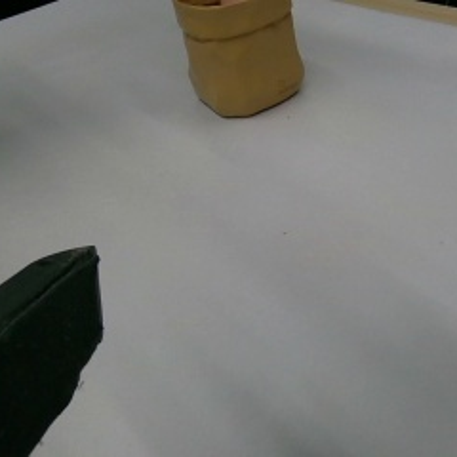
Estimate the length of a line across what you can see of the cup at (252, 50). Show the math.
Physical size ≈ 7.5 cm
Opposite edges: (189, 62), (296, 43)
Size in pixels = √((296 - 189)² + (62 - 43)²) = 109 px
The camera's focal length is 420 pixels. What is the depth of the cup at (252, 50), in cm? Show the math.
Depth = focal length · physical size / size in pixels = 420 · 7.5 / 109 = 28.9 cm
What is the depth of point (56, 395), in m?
0.07
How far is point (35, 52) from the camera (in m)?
0.45
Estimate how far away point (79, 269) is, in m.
0.08
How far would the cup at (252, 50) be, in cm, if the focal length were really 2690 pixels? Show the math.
Depth = focal length · physical size / size in pixels = 2690 · 7.5 / 109 = 185.1 cm
